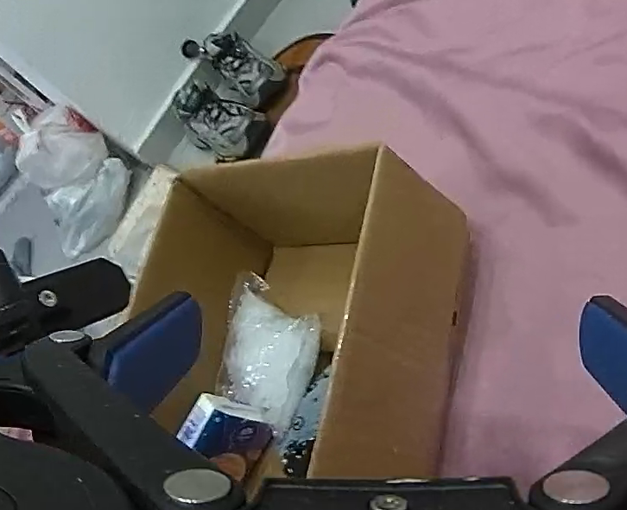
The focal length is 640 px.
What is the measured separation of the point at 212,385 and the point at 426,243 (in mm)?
168

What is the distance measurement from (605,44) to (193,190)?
0.262 metres

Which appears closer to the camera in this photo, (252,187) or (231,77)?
(252,187)

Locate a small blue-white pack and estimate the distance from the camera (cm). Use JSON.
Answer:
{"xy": [233, 428], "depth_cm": 33.6}

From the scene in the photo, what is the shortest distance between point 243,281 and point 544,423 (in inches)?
7.67

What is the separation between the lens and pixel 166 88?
1.410m

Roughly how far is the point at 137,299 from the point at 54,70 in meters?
1.066

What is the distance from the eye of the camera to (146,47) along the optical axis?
4.412ft

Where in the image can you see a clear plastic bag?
(272, 350)

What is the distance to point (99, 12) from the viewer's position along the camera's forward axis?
4.086 ft

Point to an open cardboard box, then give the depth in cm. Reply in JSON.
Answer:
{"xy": [406, 259], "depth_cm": 28.3}

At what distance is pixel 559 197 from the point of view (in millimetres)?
320

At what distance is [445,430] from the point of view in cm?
31.1

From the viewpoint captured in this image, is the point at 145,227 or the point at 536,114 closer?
the point at 536,114

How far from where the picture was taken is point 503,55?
385 millimetres

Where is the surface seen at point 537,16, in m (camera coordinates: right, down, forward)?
(0.145, -0.153, 0.381)

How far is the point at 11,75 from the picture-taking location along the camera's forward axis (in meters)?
1.393

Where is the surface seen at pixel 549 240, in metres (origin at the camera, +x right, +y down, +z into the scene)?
(0.120, -0.005, 0.316)

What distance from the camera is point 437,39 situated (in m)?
0.427

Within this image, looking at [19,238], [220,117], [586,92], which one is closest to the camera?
[586,92]
